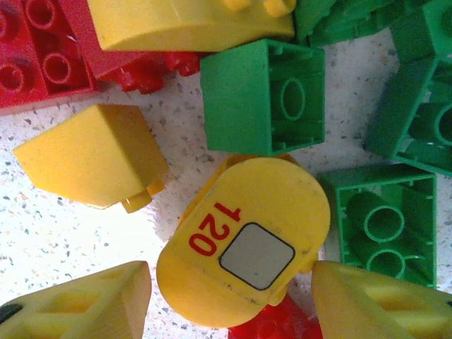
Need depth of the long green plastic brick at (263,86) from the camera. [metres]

0.08 metres

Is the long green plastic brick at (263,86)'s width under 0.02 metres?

no

